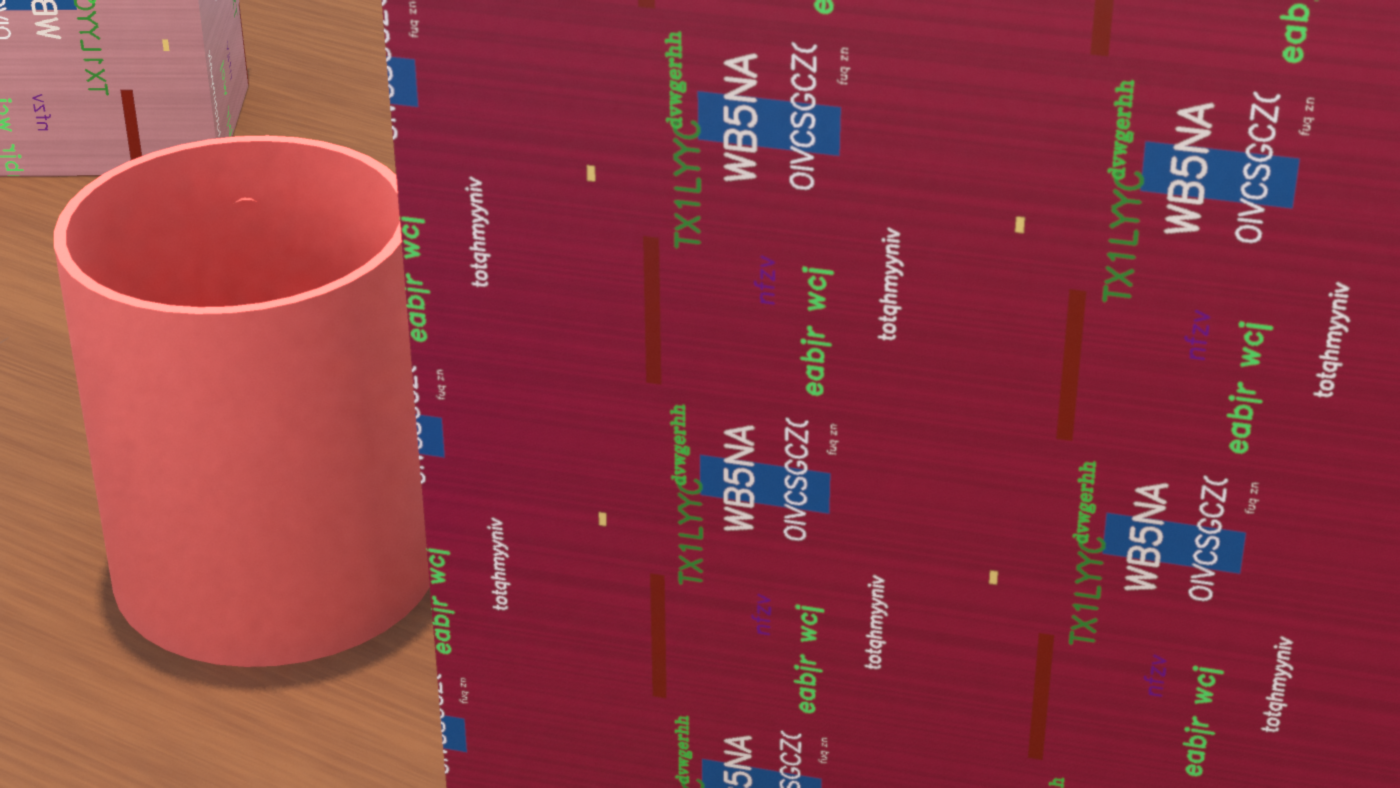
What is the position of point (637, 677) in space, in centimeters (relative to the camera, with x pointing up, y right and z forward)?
(-6.0, -1.3, 53.4)

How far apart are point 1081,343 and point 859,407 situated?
0.149ft

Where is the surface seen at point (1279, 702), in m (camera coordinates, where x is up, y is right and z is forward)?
(-0.060, 0.113, 0.495)

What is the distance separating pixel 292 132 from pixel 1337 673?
0.544 meters

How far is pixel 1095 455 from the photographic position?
0.474 m

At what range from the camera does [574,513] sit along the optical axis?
0.513m

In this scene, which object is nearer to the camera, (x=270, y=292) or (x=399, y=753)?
(x=399, y=753)

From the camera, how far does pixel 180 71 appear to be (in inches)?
34.79

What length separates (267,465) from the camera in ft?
2.119

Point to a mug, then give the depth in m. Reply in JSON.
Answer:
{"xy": [251, 402], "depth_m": 0.635}

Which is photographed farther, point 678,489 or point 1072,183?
point 678,489

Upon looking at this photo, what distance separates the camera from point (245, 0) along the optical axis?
1.029 metres

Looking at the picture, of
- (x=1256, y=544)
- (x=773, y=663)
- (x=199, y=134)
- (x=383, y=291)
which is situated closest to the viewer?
(x=1256, y=544)

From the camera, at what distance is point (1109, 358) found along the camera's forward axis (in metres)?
0.462

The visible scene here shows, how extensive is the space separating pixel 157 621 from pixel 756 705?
0.221 meters

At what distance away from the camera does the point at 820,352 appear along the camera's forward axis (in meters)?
0.477

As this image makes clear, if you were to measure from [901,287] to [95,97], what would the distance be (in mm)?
499

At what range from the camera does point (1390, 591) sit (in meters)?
0.475
